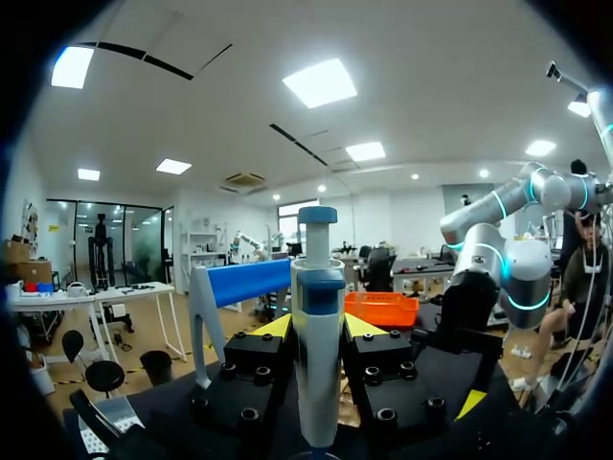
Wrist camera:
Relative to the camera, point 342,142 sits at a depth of 115 in.
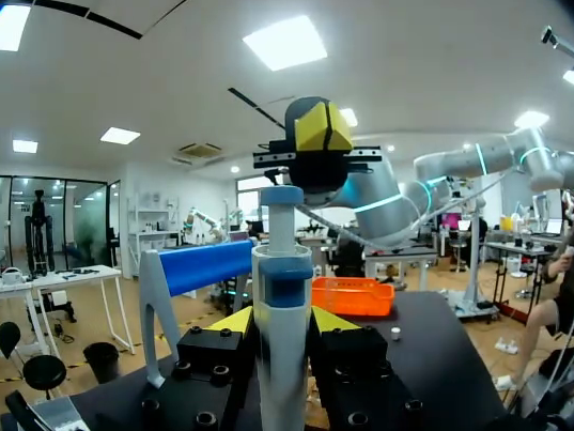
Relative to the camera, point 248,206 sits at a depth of 231 in.
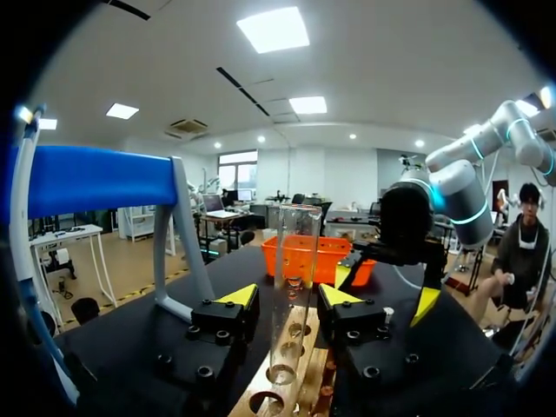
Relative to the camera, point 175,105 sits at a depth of 92 in.
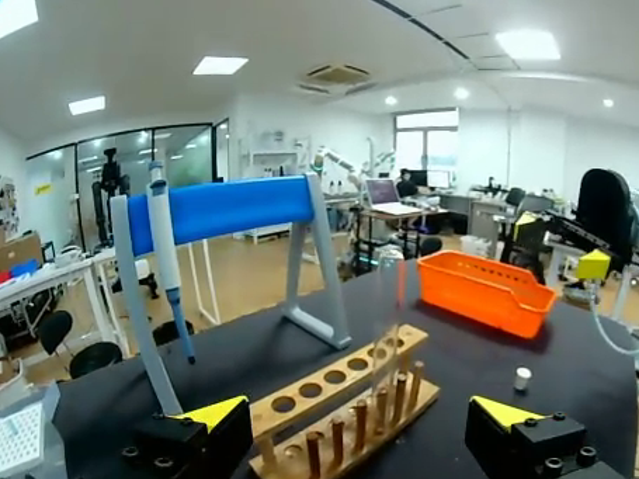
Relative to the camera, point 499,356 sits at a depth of 15 in.
